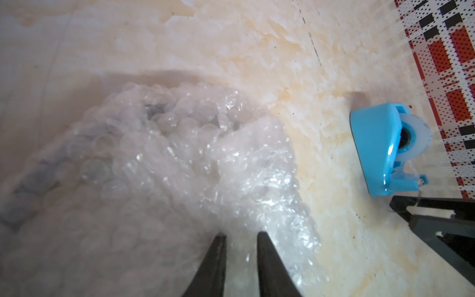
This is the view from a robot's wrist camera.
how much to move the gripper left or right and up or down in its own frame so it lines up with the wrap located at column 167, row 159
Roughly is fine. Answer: Left by 3 cm; up by 5 cm.
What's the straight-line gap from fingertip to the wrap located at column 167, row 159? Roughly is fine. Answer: 6 cm.
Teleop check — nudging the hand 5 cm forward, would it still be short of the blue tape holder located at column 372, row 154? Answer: Yes.
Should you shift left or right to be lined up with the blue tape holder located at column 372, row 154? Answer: Right.
